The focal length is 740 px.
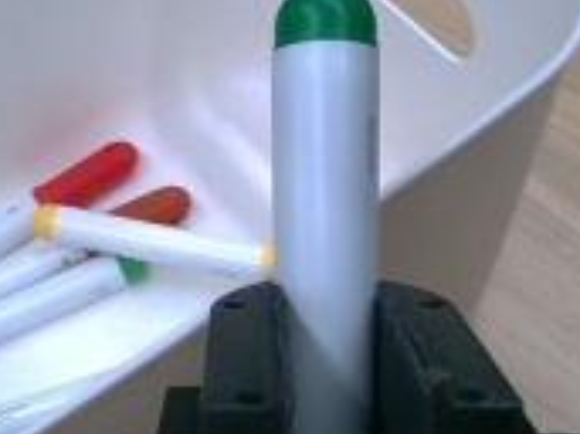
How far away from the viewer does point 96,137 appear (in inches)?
12.72

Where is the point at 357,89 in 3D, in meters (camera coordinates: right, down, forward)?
(0.009, -0.017, 0.100)

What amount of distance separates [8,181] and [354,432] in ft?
0.825

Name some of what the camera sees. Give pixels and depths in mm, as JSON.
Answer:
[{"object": "green marker", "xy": [327, 255], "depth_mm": 97}, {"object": "bin", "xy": [493, 38], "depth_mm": 204}]

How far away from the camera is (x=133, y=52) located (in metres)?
0.309

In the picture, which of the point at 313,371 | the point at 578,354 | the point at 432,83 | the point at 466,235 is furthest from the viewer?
the point at 578,354

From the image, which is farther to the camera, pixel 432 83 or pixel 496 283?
pixel 496 283

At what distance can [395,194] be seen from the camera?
0.139 m

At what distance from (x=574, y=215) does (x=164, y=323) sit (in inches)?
6.58

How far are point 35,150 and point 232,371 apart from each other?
256mm

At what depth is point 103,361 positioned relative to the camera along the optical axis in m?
0.278

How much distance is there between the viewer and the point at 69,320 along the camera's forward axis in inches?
11.33

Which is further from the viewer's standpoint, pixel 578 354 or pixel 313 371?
pixel 578 354

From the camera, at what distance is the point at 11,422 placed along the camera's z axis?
0.253m

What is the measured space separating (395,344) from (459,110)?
0.157 meters

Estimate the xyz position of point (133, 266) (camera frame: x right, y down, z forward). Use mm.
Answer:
(-62, 20, 289)

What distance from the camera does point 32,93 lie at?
0.293 m

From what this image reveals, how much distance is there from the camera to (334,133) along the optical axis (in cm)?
9.8
